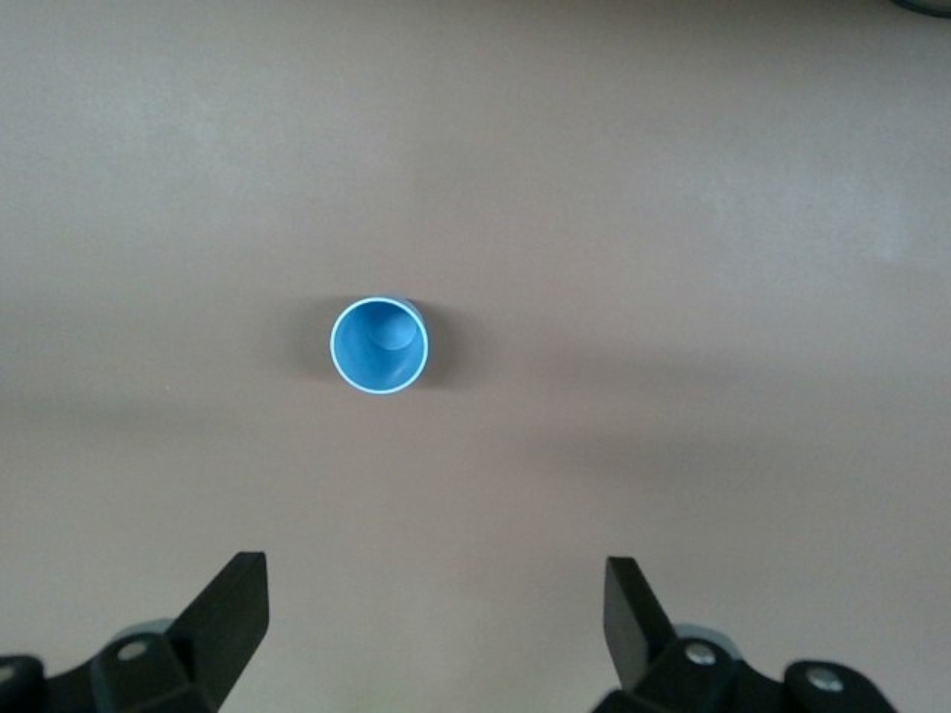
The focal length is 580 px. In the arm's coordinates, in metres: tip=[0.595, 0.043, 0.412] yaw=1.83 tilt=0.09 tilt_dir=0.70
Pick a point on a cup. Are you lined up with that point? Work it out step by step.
Cup: pixel (378, 346)
Going straight down, the gripper lands at: (448, 338)
Gap right in the image ≈ -0.068 m
Gap up in the image ≈ -0.005 m
Image right, in the arm's axes = (cos(yaw), sin(yaw)) = (cos(1.83), sin(1.83)) = (-0.256, 0.967)
Image up, in the arm's axes = (-sin(yaw), cos(yaw)) = (-0.967, -0.256)
Move = gap right × image right + gap up × image up = -0.068 × (-0.256, 0.967) + (-0.005) × (-0.967, -0.256) = (0.022, -0.064) m
Goal = tip + move = (0.595, 0.043) + (0.022, -0.064) = (0.617, -0.021) m
Length of the move = √(0.022² + (-0.064)²) = 0.068 m
Lined up (within 0.02 m)? 0.068 ≥ 0.02, so no
